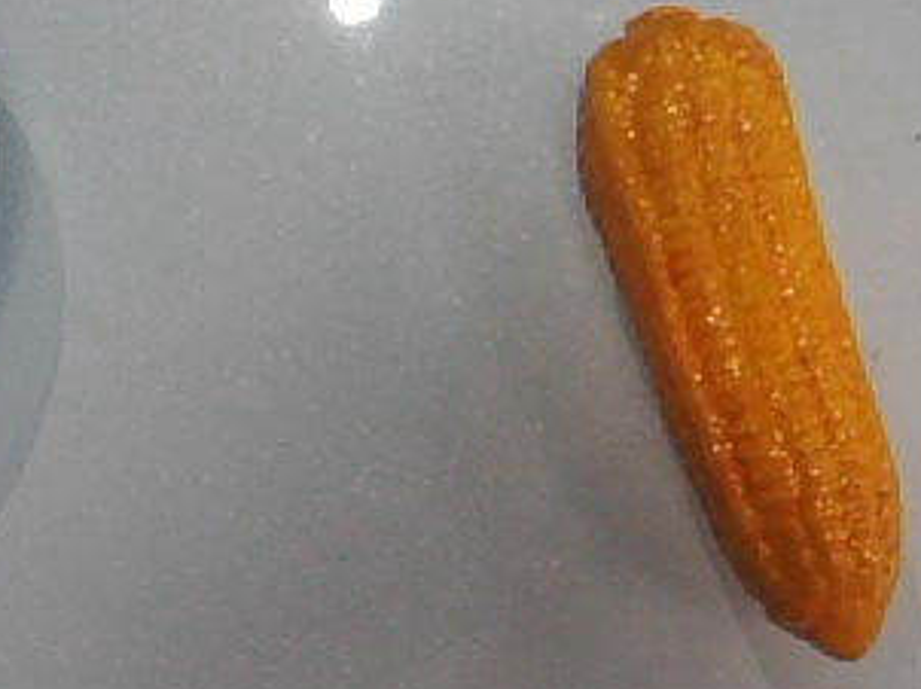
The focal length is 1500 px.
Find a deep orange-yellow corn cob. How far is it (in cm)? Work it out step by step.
Position in the image: (693, 157)
Edges: (649, 14), (834, 652)
Size in the image = sqrt((834 - 649)^2 + (652 - 14)^2) = 664 px
Real size: about 13.5 cm
Distance from the camera = focal length * real size / size in the image = 1500 * 13.5 / 664 = 30.5 cm
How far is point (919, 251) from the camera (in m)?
0.334
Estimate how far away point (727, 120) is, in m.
0.299
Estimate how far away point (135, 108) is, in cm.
35.1
